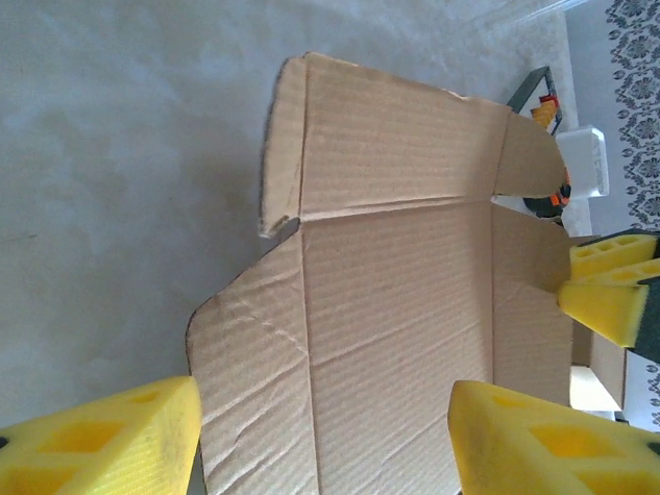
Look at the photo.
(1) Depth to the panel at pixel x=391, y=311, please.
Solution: Approx. 0.167 meters
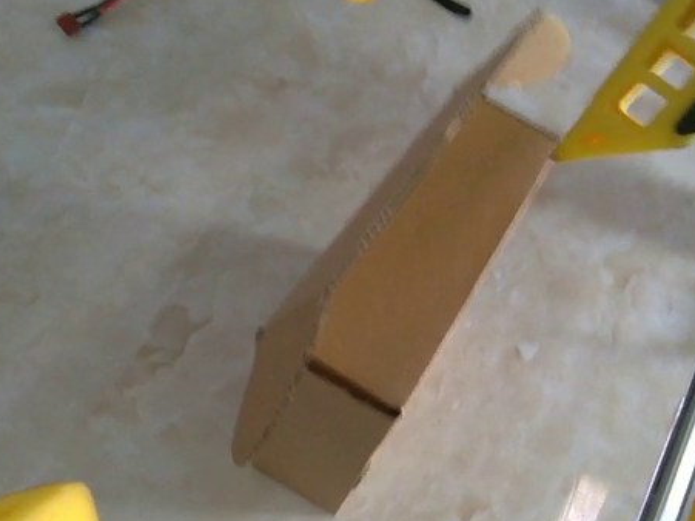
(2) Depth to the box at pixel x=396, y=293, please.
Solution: Approx. 0.201 meters
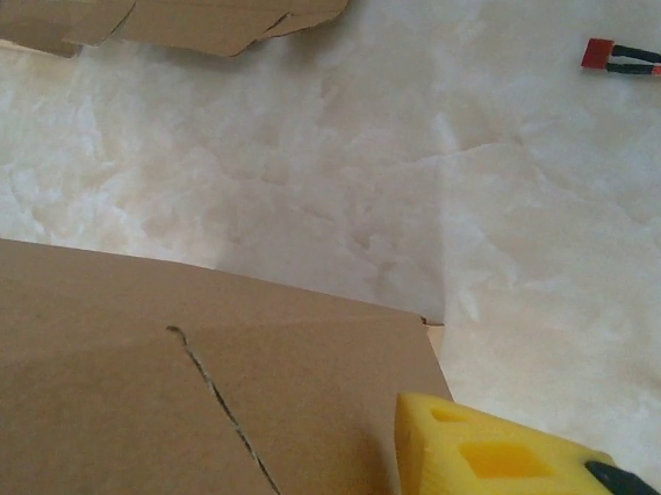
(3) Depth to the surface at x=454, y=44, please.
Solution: Approx. 0.260 meters
